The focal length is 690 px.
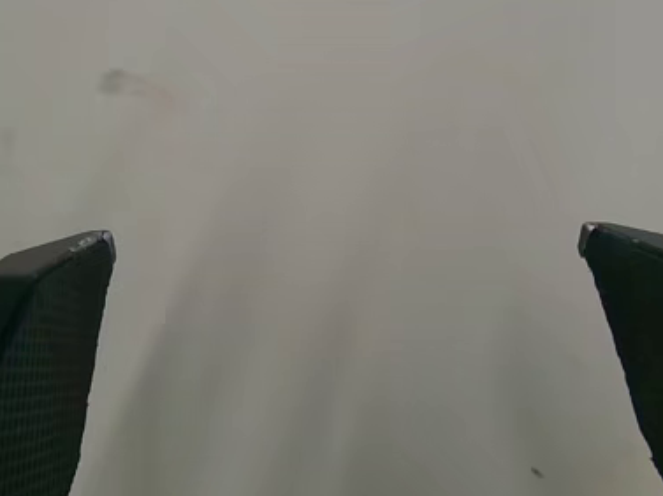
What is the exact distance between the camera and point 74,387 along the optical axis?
0.277 ft

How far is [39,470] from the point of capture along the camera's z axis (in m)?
0.072

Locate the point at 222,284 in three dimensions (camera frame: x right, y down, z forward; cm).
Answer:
(-2.5, 0.8, 15.9)

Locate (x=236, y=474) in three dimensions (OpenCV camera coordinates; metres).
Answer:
(-0.019, 0.044, 0.138)

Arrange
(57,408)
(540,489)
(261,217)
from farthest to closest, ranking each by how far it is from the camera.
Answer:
(261,217) → (540,489) → (57,408)

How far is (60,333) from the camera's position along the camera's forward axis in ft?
0.258

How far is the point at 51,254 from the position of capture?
0.272 ft

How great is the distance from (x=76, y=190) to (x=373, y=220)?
0.074 metres

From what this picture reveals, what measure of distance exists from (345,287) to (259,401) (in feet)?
0.103

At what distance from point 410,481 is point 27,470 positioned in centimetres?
8.3

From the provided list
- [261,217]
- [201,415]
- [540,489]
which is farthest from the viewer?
[261,217]

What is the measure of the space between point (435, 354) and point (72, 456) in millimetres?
82

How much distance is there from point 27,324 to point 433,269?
10.3 cm

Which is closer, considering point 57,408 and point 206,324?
point 57,408

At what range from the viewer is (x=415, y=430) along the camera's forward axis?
0.140 m

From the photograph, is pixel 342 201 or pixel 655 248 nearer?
pixel 655 248

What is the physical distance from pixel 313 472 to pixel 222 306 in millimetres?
41

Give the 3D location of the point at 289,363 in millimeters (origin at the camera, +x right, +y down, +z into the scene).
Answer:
(-9, 24, 150)

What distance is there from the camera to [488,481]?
130 millimetres

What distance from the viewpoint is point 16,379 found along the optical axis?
2.58 inches

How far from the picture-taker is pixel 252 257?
161 mm

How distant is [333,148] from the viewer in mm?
175

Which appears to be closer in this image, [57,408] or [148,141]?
[57,408]
